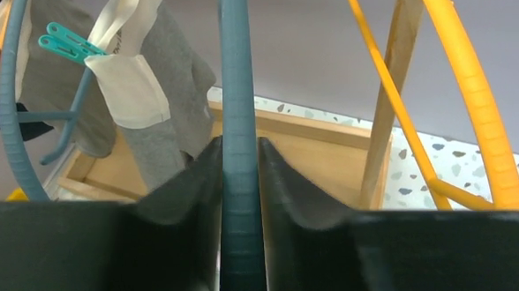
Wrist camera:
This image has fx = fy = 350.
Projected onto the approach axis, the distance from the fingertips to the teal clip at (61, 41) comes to 0.135 m.
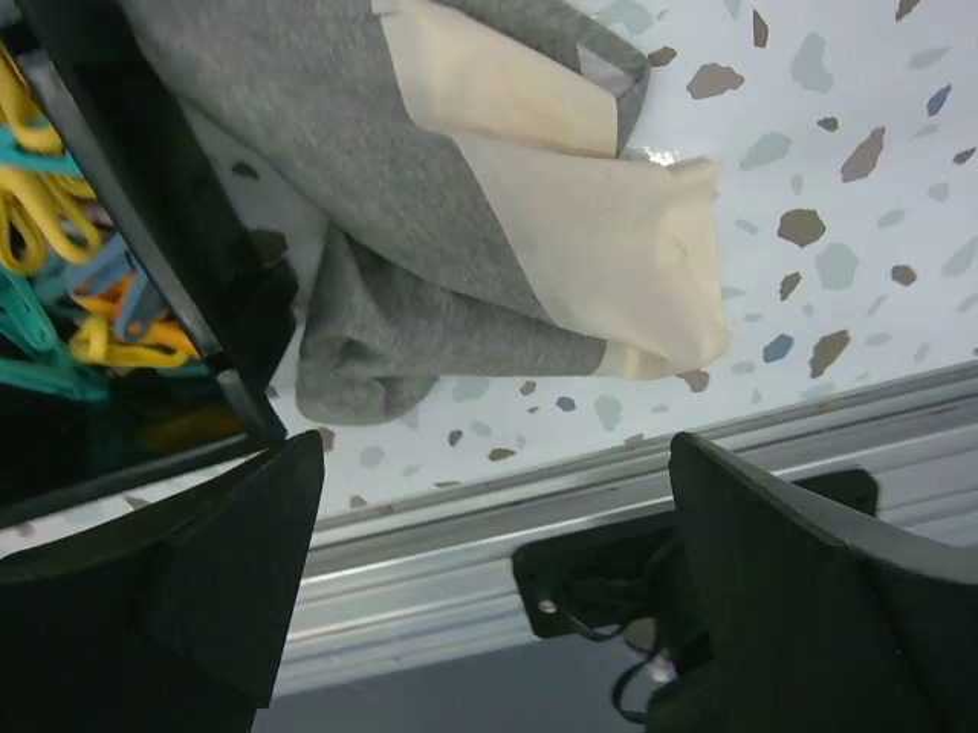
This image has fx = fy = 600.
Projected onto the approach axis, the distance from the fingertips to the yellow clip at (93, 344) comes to 0.056 m.
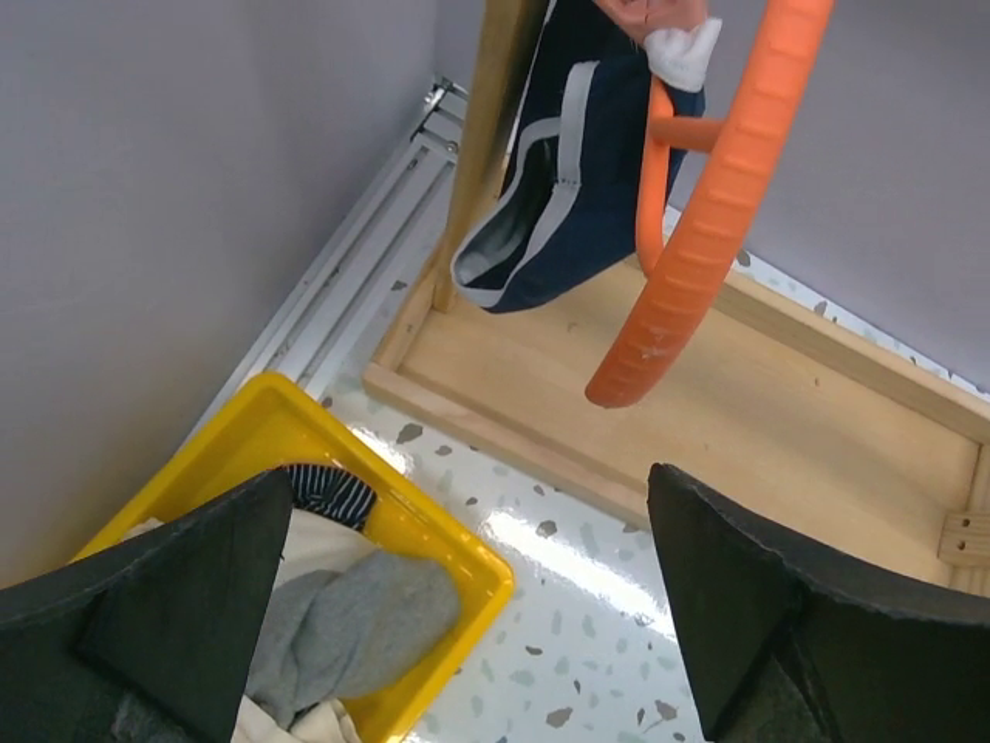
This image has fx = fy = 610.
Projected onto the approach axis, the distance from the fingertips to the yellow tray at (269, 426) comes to 0.212 m.
